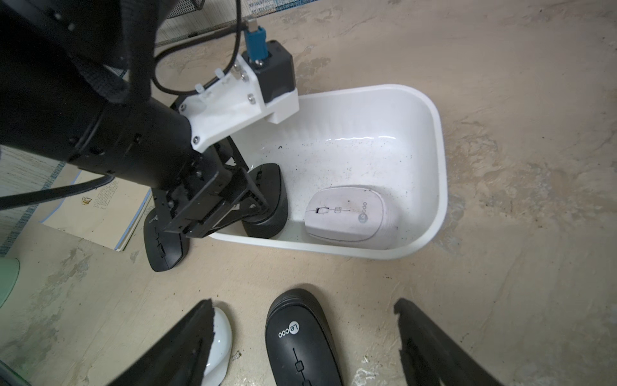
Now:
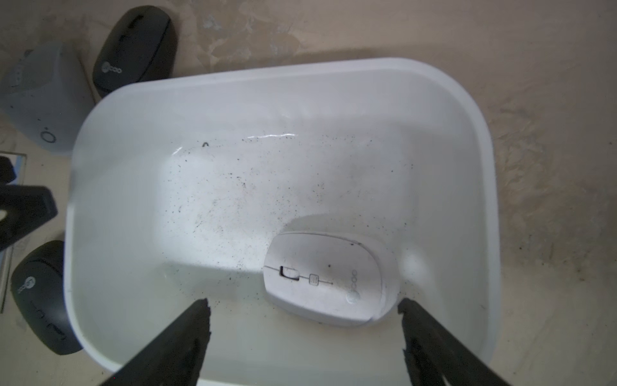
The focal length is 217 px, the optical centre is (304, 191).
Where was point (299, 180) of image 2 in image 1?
[334, 166]
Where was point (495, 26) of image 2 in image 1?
[456, 83]
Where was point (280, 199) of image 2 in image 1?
[320, 177]
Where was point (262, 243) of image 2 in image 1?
[306, 203]
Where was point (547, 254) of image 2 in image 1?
[508, 209]
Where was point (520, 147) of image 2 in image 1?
[479, 144]
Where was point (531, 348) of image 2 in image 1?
[505, 277]
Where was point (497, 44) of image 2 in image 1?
[459, 92]
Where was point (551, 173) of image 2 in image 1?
[503, 158]
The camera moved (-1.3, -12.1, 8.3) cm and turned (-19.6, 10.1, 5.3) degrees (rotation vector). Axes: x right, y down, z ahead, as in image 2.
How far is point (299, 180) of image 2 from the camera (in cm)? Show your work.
Same point in image 1: (334, 166)
Lens distortion: small
Without the rotation = (334, 166) rotated by (19.6, -10.1, -5.3) degrees = (290, 84)
Parallax in y = 84 - 180 = -96 px
Pixels from centre = 84 - 191 = -107 px
Depth = (focal length * move down - pixels from centre * move ahead) / parallax = (217 * (-12.1) - (-107) * 8.3) / (-96) = (-2625.7 - (-888.1)) / (-96) = -1737.6 / (-96) = 18.1 cm
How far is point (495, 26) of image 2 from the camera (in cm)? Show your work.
Same point in image 1: (456, 83)
Lens distortion: small, but non-square pixels can throw off triangulation
Depth ≈ 16.8 cm
